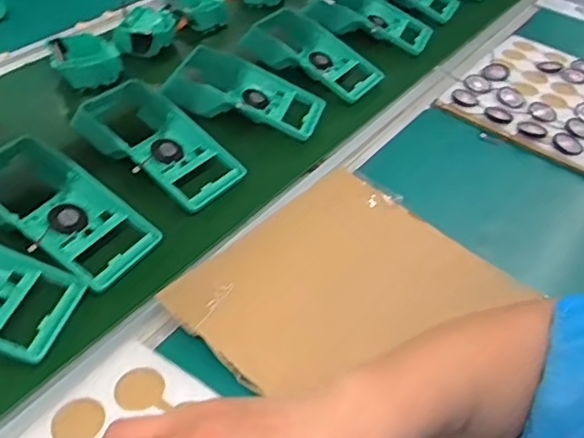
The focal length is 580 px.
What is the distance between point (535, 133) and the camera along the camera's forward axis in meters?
0.705

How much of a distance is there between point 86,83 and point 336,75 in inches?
12.62

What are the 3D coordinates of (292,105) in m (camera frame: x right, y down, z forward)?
(0.000, -0.147, 0.756)

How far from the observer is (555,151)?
68.8 centimetres

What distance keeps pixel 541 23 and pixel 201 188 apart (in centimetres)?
73.4

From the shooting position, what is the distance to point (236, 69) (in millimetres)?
746

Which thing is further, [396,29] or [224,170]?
[396,29]

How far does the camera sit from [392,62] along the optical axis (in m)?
0.851

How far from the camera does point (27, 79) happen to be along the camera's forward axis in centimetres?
74.0

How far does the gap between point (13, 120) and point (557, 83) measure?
0.715 m

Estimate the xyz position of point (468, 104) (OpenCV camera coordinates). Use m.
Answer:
(0.230, -0.149, 0.746)

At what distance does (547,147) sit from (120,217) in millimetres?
496

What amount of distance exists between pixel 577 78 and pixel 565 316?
1.854 ft

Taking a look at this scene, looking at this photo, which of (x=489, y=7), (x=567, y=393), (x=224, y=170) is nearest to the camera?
(x=567, y=393)

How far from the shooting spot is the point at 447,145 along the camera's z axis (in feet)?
2.412

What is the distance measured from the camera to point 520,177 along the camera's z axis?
713mm

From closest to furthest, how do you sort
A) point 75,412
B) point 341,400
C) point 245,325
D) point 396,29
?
point 341,400, point 75,412, point 245,325, point 396,29

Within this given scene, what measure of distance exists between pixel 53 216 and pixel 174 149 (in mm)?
146

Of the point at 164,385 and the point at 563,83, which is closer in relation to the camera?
the point at 164,385

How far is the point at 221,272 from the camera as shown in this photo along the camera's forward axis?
1.671ft

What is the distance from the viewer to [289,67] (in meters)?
0.788

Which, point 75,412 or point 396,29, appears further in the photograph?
point 396,29

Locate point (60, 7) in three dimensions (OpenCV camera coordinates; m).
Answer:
(-0.364, -0.334, 0.936)
